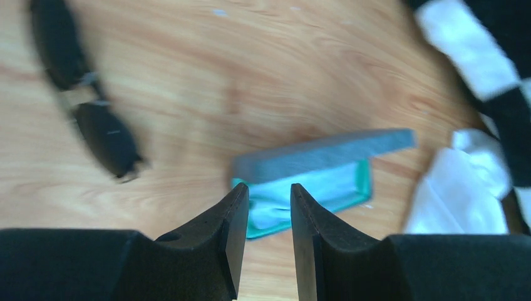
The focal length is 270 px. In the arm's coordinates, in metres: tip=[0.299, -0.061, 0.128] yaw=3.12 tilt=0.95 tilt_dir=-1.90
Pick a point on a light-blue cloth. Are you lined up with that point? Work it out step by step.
Light-blue cloth: at (338, 185)
Spot straight below the gripper: (221, 173)
Offset right in the picture ≈ 0.131 m
Offset up in the picture ≈ -0.014 m
Picture right, in the arm's axes = (cos(yaw), sin(yaw)) = (cos(3.12), sin(3.12)) = (-1.000, 0.022)
Picture up, in the arm's axes = (-sin(yaw), cos(yaw)) = (-0.022, -1.000)
Move = offset right × picture right + offset up × picture up = 0.131 × (-1.000, 0.022) + (-0.014) × (-0.022, -1.000) = (-0.131, 0.017) m
Target = tip + move = (0.299, -0.061) + (-0.131, 0.017) = (0.168, -0.044) m
Length of the move = √((-0.131)² + 0.017²) = 0.132 m
Lined up (within 0.02 m)? 0.132 ≥ 0.02, so no
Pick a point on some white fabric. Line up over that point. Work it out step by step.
White fabric: at (456, 34)
Spot straight below the gripper: (221, 173)
Offset right in the picture ≈ 0.251 m
Offset up in the picture ≈ 0.158 m
Picture right, in the arm's axes = (cos(yaw), sin(yaw)) = (cos(3.12), sin(3.12)) = (-1.000, 0.022)
Picture up, in the arm's axes = (-sin(yaw), cos(yaw)) = (-0.022, -1.000)
Move = offset right × picture right + offset up × picture up = 0.251 × (-1.000, 0.022) + 0.158 × (-0.022, -1.000) = (-0.254, -0.152) m
Target = tip + move = (0.299, -0.061) + (-0.254, -0.152) = (0.045, -0.213) m
Length of the move = √((-0.254)² + (-0.152)²) = 0.296 m
Lined up before moving (within 0.02 m)? 0.296 ≥ 0.02, so no
